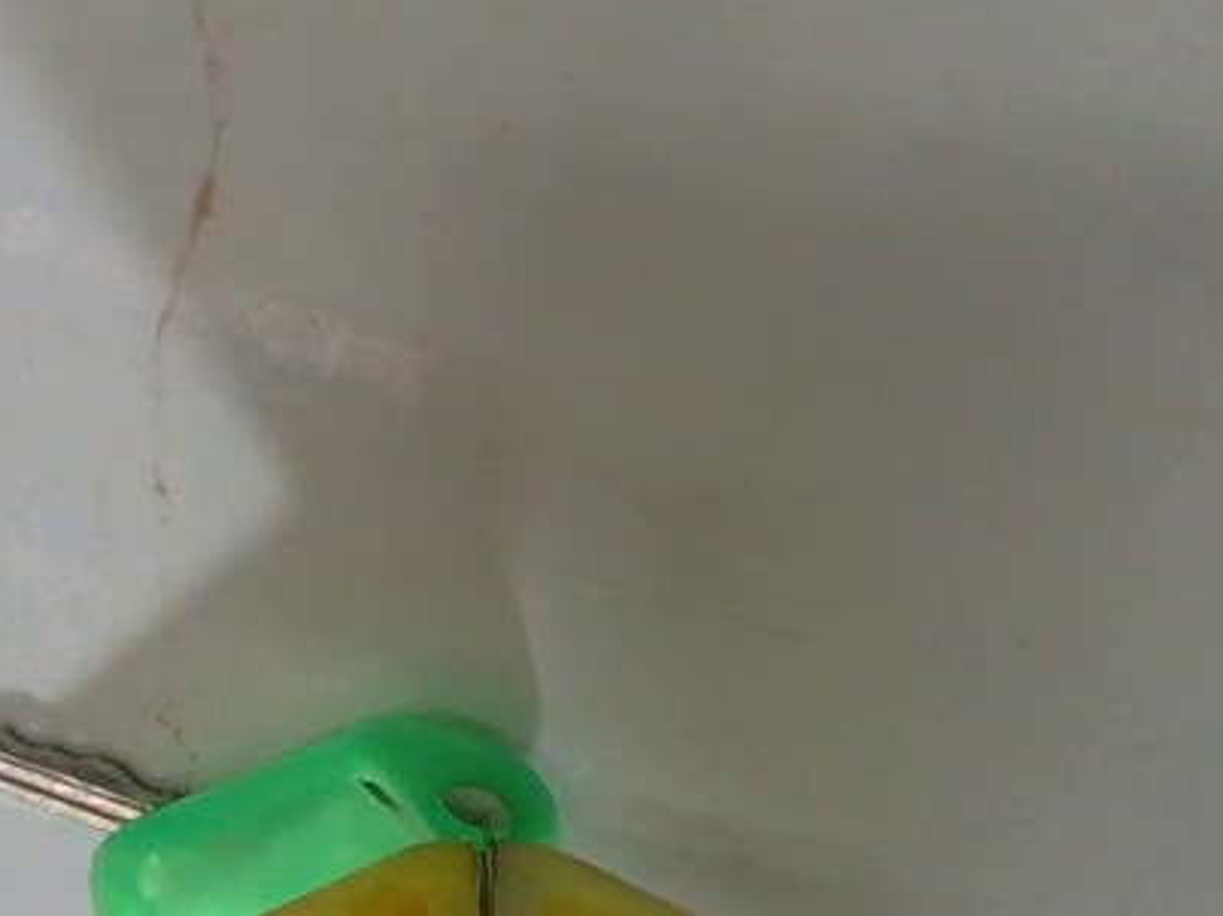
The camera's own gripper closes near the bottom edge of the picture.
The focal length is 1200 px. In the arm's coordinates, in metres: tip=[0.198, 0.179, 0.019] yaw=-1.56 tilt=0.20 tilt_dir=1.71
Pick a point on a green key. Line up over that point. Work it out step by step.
Green key: at (304, 832)
Spot straight below the gripper: (503, 845)
Error right in the picture ≈ -0.016 m
Error up in the picture ≈ 0.001 m
Picture right, in the arm's axes = (cos(yaw), sin(yaw)) = (cos(-1.56), sin(-1.56)) = (0.011, -1.000)
Picture up, in the arm's axes = (-sin(yaw), cos(yaw)) = (1.000, 0.011)
Move = error right × picture right + error up × picture up = -0.016 × (0.011, -1.000) + 0.001 × (1.000, 0.011) = (0.001, 0.016) m
Target = tip + move = (0.198, 0.179) + (0.001, 0.016) = (0.199, 0.195) m
Distance to move = √(0.001² + 0.016²) = 0.016 m
Lined up before moving (within 0.02 m)? 0.016 < 0.02, so yes
